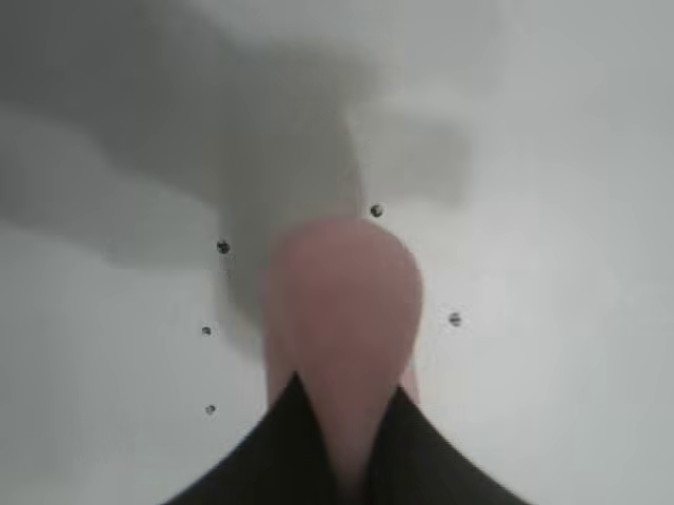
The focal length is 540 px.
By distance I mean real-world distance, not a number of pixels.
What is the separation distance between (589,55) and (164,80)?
0.372 feet

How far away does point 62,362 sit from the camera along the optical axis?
0.551ft

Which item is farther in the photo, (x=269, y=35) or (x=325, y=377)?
(x=269, y=35)

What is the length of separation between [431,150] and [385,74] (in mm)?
25

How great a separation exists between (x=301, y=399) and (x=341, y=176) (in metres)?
0.08

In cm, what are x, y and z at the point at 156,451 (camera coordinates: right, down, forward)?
(-6.0, 6.9, 17.9)

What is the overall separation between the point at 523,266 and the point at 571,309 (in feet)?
0.07

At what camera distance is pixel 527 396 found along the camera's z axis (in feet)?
0.58

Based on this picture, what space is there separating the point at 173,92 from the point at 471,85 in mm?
80

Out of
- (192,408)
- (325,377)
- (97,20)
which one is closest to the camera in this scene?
(325,377)

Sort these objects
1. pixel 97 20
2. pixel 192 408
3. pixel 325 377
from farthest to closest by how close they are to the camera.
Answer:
pixel 192 408, pixel 97 20, pixel 325 377

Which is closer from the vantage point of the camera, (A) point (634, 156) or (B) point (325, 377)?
(B) point (325, 377)

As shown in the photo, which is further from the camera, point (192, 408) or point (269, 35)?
point (192, 408)

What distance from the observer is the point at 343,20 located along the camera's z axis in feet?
0.46

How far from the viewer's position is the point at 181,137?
0.15 metres

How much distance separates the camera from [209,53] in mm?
142

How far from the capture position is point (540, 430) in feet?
0.60

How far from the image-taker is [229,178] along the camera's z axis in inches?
6.00

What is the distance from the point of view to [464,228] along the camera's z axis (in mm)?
160

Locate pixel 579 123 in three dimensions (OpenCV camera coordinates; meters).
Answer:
(0.067, -0.033, 0.152)

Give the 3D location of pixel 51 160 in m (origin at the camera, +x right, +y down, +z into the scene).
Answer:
(-0.079, -0.022, 0.149)

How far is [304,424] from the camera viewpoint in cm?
8.4

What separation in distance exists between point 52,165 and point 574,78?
0.474ft
